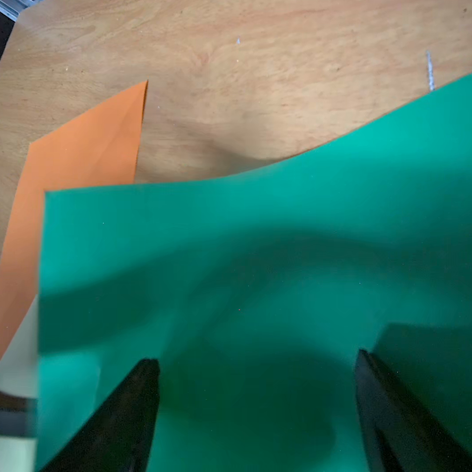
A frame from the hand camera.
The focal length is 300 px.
From where the fingers are now, what move reaches the green sheet near (459, 241)? Give all three directions. [millimetres] A rough figure will do. Just the number. Positive means right and down and forward. +61, -39, +12
how much left or right till im lined up with the orange paper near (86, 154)
[millimetres] A rough figure will do. Just the number. Use signs: + is right. -134
Does the TCP fall short of the orange paper after 310 millimetres along its heading? nope
Up or down, and how much, to bring the fingers in line with the orange paper in the wrist camera picture, in millimetres? A rough figure will do. Just the number. Use signs: + is down. -13
